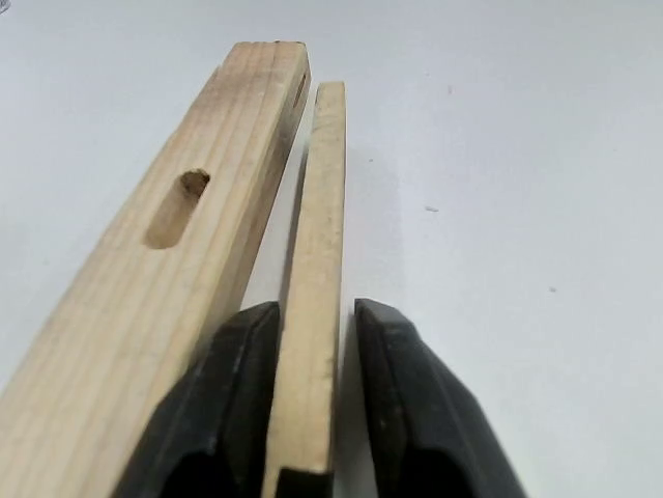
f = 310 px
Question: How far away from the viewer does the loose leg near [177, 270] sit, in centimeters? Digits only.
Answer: 8.6

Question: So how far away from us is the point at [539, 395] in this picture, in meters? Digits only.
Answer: 0.089

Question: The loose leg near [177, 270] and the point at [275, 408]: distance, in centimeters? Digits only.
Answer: 4.6

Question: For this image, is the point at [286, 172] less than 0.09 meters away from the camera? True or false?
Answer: false

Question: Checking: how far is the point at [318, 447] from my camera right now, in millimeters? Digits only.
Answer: 62

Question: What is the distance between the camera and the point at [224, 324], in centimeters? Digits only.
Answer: 8.1

